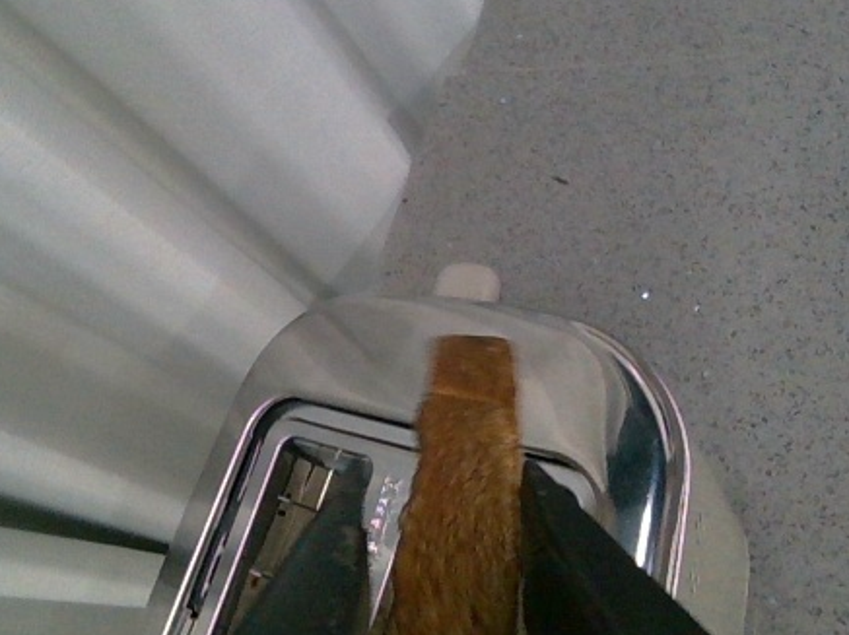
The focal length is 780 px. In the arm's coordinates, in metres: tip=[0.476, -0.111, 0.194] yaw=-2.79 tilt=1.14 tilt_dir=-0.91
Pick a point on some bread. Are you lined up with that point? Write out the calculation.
Bread: at (455, 552)
Spot straight below the gripper: (421, 479)
Gap right in the picture ~ 0.006 m
Gap up in the picture ~ -0.011 m
Picture right, in the arm's axes = (cos(yaw), sin(yaw)) = (cos(-2.79), sin(-2.79)) = (-0.939, -0.344)
Picture up, in the arm's axes = (-sin(yaw), cos(yaw)) = (0.344, -0.939)
Move = gap right * picture right + gap up * picture up = 0.006 * (-0.939, -0.344) + (-0.011) * (0.344, -0.939) = (-0.009, 0.008) m
Goal = tip + move = (0.476, -0.111) + (-0.009, 0.008) = (0.467, -0.103) m
Distance to move = sqrt((-0.009)**2 + 0.008**2) = 0.012 m
Lined up (within 0.02 m)? 0.012 < 0.02, so yes
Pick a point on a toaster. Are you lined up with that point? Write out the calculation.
Toaster: at (622, 435)
Spot straight below the gripper: (421, 479)
Gap right in the picture ~ 0.001 m
Gap up in the picture ~ 0.039 m
Picture right, in the arm's axes = (cos(yaw), sin(yaw)) = (cos(-2.79), sin(-2.79)) = (-0.939, -0.344)
Picture up, in the arm's axes = (-sin(yaw), cos(yaw)) = (0.344, -0.939)
Move = gap right * picture right + gap up * picture up = 0.001 * (-0.939, -0.344) + 0.039 * (0.344, -0.939) = (0.012, -0.037) m
Goal = tip + move = (0.476, -0.111) + (0.012, -0.037) = (0.488, -0.148) m
Distance to move = sqrt(0.012**2 + (-0.037)**2) = 0.039 m
Lined up (within 0.02 m)? 0.039 >= 0.02, so no
